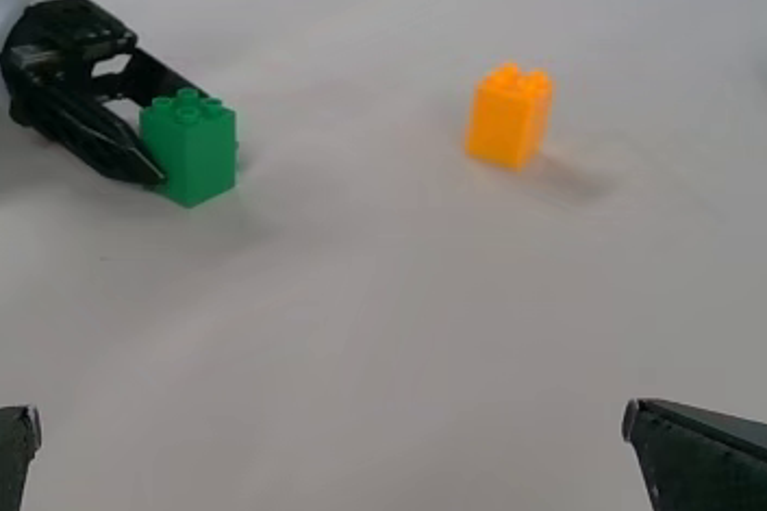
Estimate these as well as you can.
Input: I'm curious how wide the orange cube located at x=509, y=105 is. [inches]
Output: 1.5
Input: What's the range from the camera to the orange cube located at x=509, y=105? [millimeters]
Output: 429
